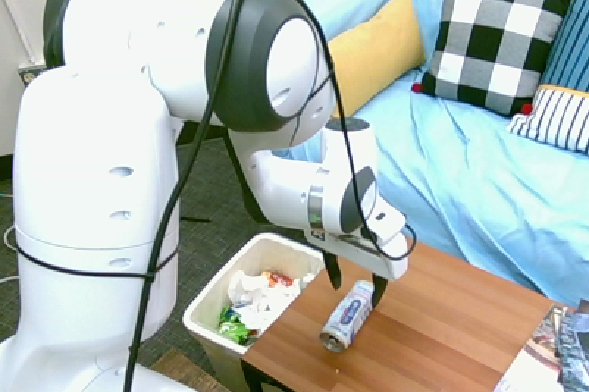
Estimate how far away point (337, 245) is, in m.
1.00
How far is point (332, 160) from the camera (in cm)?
81.5
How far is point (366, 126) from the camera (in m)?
0.85
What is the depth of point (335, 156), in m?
0.82
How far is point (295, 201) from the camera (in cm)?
80.7
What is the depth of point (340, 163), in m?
0.81
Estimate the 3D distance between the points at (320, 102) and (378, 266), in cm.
41.1
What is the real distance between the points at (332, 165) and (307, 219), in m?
0.08
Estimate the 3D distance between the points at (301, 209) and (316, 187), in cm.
3.7
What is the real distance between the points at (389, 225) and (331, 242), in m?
0.14
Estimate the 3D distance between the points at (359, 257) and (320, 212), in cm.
19.7
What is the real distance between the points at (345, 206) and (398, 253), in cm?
17.4
